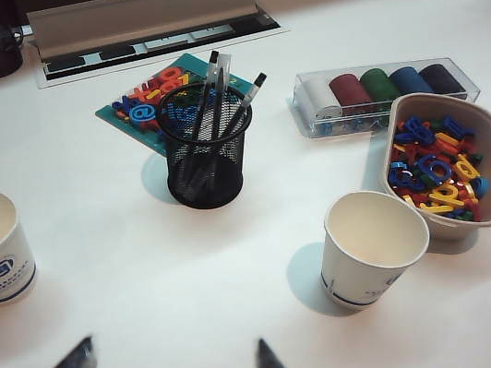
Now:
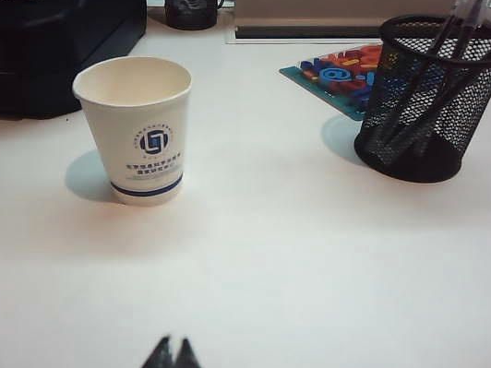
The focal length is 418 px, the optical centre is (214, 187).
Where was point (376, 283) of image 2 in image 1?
[194, 308]
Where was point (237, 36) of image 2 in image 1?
[48, 76]
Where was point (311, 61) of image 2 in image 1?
[120, 100]
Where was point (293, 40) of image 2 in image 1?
[101, 69]
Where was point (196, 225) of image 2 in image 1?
[59, 306]
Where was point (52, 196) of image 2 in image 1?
out of view
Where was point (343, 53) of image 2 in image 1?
[146, 84]
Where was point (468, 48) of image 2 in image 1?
[223, 108]
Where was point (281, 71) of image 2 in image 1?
[96, 114]
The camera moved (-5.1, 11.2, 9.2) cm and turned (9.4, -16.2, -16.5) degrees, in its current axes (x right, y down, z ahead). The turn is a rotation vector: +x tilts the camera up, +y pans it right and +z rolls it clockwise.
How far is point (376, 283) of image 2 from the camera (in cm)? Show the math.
Match in image 1: (194, 308)
Lens distortion: small
Without the rotation = (194, 308) rotated by (-9.4, 16.2, 16.5) degrees = (268, 395)
Shift in y = 395 - 283 = 112 px
Pixels from centre = 395 - 187 = 208 px
Depth = (focal length * move down - pixels from centre * move ahead) / shift = (418 * 11.2 - 208 * 9.2) / 112 = (4681.6 - 1913.6) / 112 = 2768 / 112 = 24.7 cm
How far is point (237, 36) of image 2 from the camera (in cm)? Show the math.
Match in image 1: (48, 76)
Lens distortion: small
Without the rotation = (48, 76) rotated by (-9.4, 16.2, 16.5) degrees = (201, 128)
Shift in y = 128 - 36 = 92 px
Pixels from centre = 128 - 187 = -59 px
Depth = (focal length * move down - pixels from centre * move ahead) / shift = (418 * 11.2 - (-59) * 9.2) / 92 = (4681.6 - (-542.8)) / 92 = 5224.4 / 92 = 56.8 cm
